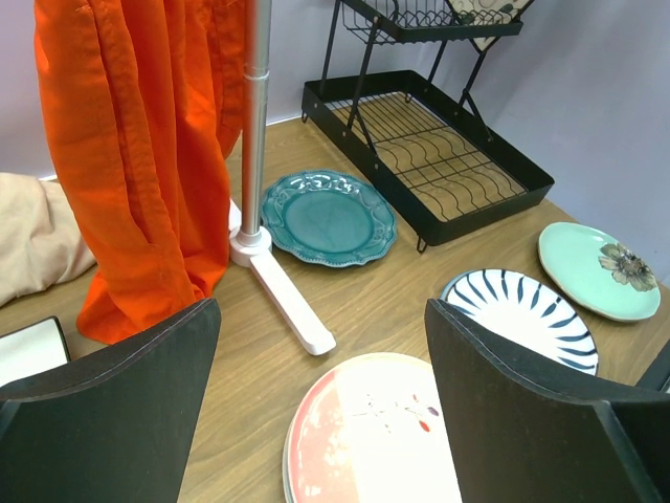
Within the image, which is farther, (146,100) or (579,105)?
(579,105)

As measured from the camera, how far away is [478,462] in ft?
0.325

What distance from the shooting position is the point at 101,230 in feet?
0.889

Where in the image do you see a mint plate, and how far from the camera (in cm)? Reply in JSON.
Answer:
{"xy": [599, 269], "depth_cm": 66.2}

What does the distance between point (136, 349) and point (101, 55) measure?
6.20 inches

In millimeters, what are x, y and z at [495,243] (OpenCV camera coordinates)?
(257, -21, 665)

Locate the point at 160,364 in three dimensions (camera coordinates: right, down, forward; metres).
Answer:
(-0.043, 0.026, 0.100)

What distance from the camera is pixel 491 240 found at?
669 millimetres

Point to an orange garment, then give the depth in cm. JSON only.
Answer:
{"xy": [137, 156], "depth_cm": 23.2}

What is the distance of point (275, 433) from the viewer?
0.415 metres

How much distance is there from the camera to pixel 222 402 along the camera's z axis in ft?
1.393

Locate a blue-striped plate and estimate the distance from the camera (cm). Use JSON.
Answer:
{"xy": [518, 314], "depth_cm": 55.7}

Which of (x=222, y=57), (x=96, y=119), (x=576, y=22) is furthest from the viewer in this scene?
(x=576, y=22)

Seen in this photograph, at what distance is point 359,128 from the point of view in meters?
0.760

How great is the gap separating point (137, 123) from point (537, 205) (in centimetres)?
72.0

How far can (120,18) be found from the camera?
0.183 meters

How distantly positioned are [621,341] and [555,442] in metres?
0.639

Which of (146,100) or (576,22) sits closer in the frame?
(146,100)

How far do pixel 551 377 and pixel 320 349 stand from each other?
39.7 centimetres

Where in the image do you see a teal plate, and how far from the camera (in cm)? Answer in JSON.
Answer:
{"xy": [328, 215], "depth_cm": 62.6}

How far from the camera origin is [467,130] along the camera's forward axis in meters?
0.818
